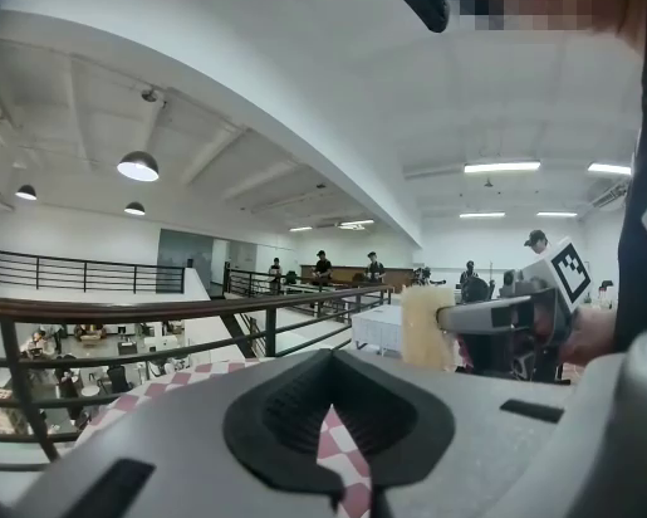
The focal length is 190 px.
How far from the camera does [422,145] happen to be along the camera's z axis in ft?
8.89

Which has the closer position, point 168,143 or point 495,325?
point 495,325

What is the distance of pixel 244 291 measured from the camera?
559.2cm

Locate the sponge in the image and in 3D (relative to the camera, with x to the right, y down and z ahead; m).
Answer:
[427,330], at (0.106, 0.073, 0.171)

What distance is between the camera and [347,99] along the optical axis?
5.690 feet

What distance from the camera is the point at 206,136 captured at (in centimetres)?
284.0

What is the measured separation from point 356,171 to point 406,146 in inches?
71.27

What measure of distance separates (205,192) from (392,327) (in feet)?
19.78

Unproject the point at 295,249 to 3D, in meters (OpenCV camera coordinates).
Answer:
(-0.920, -0.314, 6.230)

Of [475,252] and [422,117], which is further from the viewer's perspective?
[475,252]

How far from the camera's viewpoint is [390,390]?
64 millimetres

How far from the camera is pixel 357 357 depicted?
9.5 cm

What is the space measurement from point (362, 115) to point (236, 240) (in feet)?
17.24

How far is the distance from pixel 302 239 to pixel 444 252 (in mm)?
4390

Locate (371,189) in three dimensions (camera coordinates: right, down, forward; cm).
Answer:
(56.8, -83.5, 214.0)

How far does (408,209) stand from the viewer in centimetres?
381.6

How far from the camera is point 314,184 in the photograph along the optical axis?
14.314 feet
